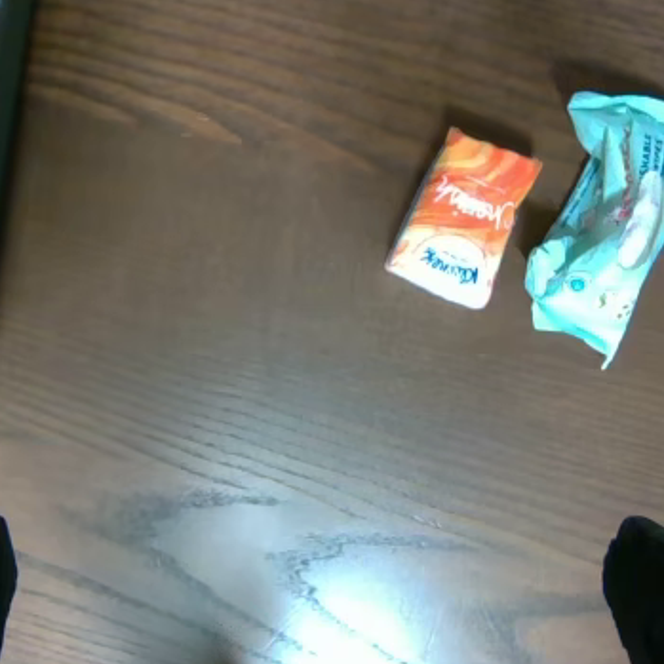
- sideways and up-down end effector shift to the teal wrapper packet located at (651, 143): right 15 cm, up 3 cm
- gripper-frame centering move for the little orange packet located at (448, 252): right 7 cm, down 2 cm
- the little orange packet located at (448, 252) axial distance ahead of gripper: 20 cm
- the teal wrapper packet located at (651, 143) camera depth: 27 cm
